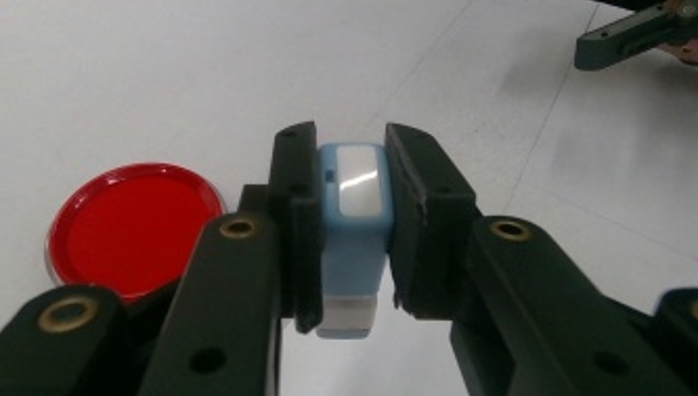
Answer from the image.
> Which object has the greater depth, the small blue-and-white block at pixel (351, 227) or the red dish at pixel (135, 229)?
the red dish
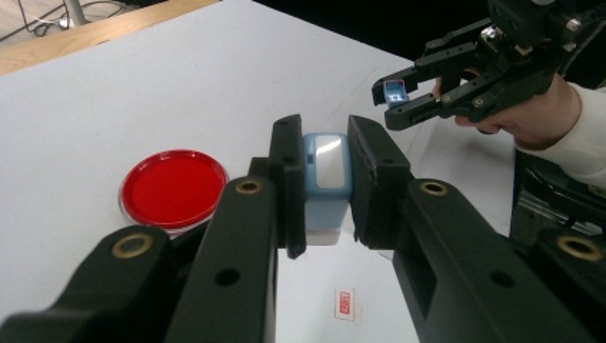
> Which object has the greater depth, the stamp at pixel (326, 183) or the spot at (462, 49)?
the spot at (462, 49)
